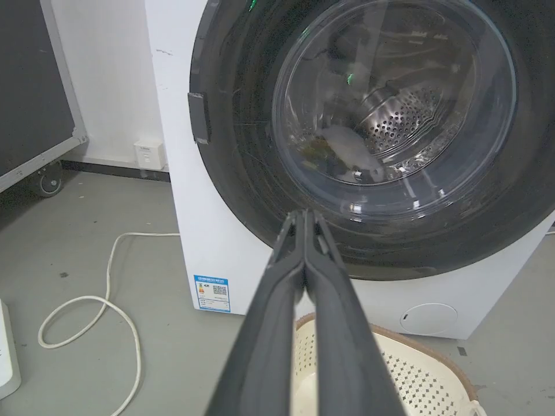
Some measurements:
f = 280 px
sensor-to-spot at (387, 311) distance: 0.57 m
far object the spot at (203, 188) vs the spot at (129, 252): The spot at (129, 252)
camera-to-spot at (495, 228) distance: 0.36 m
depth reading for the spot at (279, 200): 0.42 m
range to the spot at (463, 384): 0.40 m
